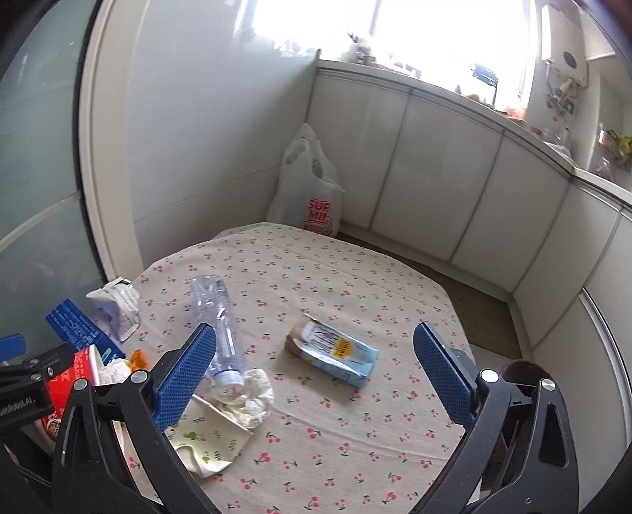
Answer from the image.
Looking through the camera, point <161, 304> is about 32.9 centimeters away.
Looking through the camera, point <420, 251> is about 103.8 centimeters away.
Looking through the camera, point <343, 176> is about 100.6 centimeters away.
Looking through the camera, point <281, 373> is about 29.0 centimeters away.
Looking through the camera, point <300, 159> is about 83.1 centimeters away.
Looking through the camera, point <439, 162> is about 82.1 centimeters away.
